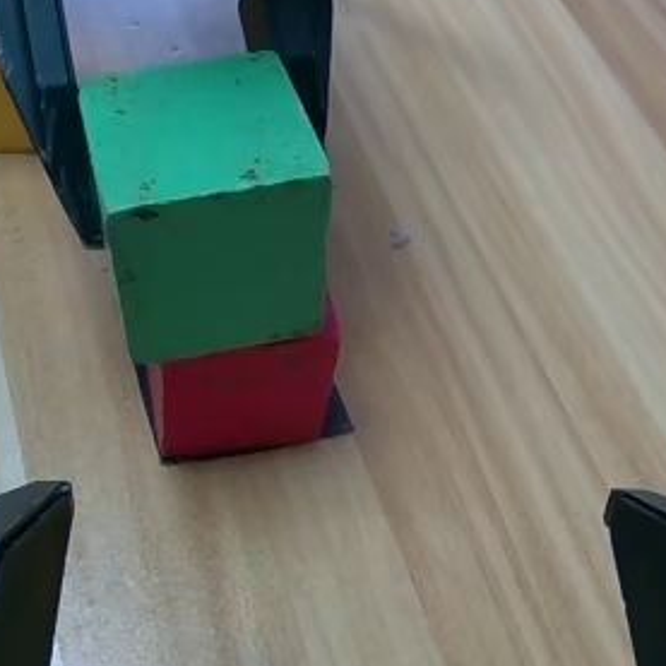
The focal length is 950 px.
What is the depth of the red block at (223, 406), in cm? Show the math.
Real size ≈ 4.4 cm
Opposite edges: (157, 433), (338, 361)
Apparent size = √((338 − 157)² + (433 − 361)²) = 195 px
Distance from the camera = focal length × real size ÷ apparent size = 950 × 4.4 ÷ 195 = 21.4 cm
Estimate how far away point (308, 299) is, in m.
0.186
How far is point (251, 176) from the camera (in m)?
0.163
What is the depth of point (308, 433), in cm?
23.1
